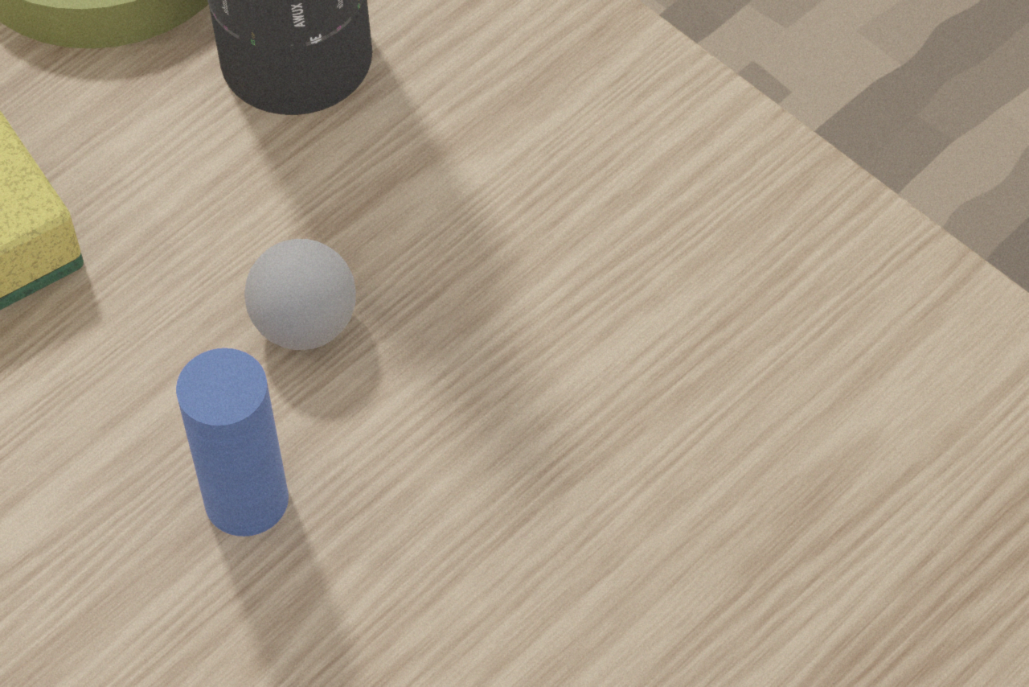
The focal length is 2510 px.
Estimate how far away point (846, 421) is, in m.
0.890
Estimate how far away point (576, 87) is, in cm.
97.3
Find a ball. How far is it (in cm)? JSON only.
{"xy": [300, 294], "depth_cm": 87.9}
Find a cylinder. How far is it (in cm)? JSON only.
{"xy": [233, 441], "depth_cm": 81.5}
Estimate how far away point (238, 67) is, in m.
0.954
